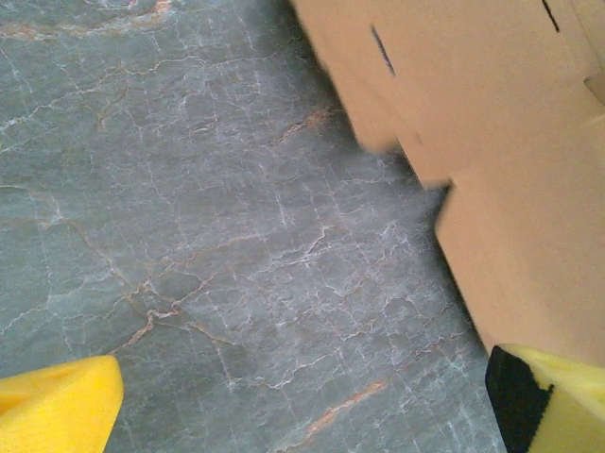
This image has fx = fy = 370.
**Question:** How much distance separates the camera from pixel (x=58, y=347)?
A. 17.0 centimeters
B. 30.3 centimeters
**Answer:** A

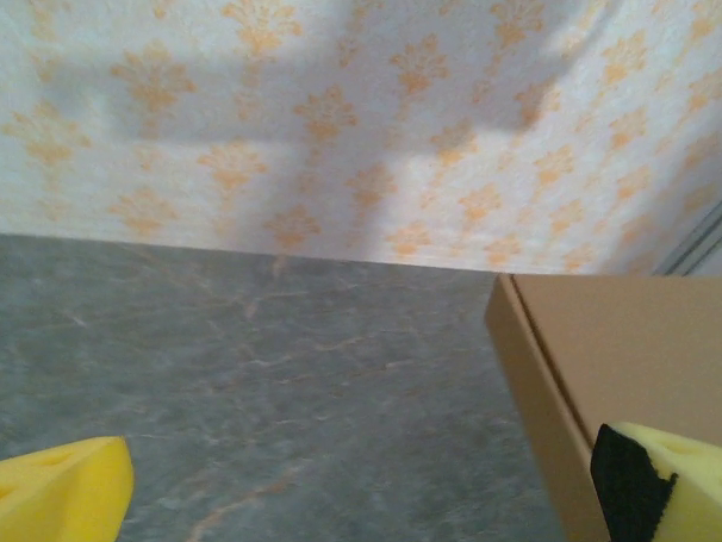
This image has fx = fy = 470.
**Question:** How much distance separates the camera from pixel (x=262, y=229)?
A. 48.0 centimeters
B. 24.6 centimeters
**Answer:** A

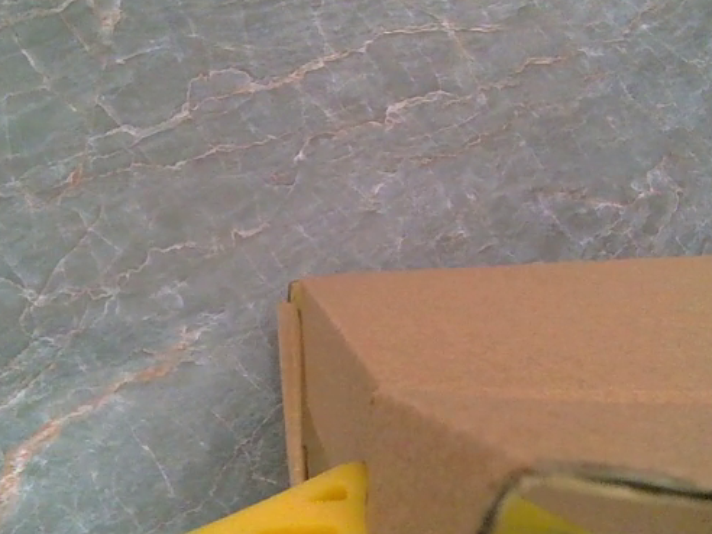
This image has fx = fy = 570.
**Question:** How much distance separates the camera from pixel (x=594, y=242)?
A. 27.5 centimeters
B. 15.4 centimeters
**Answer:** A

